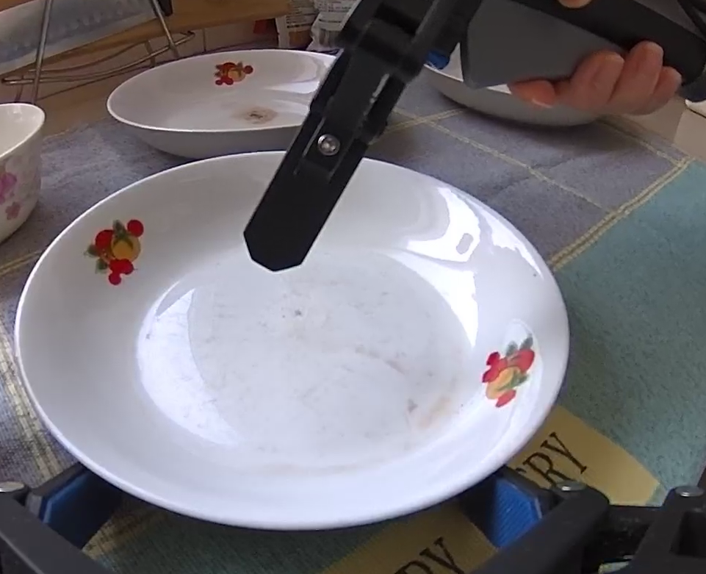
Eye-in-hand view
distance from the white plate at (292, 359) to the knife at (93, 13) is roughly 34 cm
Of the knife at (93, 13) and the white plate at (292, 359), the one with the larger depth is the knife.
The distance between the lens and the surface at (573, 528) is 8 cm.
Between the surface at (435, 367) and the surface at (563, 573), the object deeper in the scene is the surface at (435, 367).
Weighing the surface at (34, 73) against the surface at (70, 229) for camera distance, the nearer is the surface at (70, 229).
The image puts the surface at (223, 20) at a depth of 44 cm.
